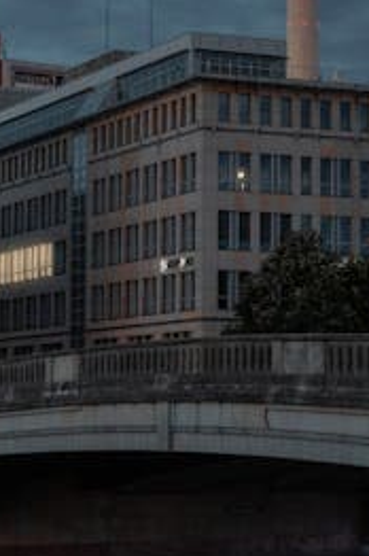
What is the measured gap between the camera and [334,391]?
3623cm

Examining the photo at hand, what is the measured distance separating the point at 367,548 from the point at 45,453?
1104 inches

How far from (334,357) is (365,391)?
1953 millimetres

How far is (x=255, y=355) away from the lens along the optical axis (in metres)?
39.7

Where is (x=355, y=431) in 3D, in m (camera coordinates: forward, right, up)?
(35.63, 3.10, -2.79)

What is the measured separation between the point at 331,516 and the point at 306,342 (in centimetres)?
3762

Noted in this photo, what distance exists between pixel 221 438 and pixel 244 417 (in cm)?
145

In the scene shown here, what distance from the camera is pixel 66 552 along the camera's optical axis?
6938 centimetres

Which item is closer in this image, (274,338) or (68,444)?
(274,338)

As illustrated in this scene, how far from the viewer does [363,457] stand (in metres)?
35.5

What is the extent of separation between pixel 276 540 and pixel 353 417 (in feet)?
124

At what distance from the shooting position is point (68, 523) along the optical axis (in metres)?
69.5

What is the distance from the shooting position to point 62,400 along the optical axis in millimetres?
48361

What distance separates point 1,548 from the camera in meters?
68.2

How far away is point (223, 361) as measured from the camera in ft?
135

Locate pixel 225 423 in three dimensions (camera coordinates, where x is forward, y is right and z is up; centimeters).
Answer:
(4057, 86, -300)

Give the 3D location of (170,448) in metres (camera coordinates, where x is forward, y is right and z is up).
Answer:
(42.98, -0.30, -3.74)

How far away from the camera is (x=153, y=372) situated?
144ft

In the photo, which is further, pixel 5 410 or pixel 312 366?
pixel 5 410

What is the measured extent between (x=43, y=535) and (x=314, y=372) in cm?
3335
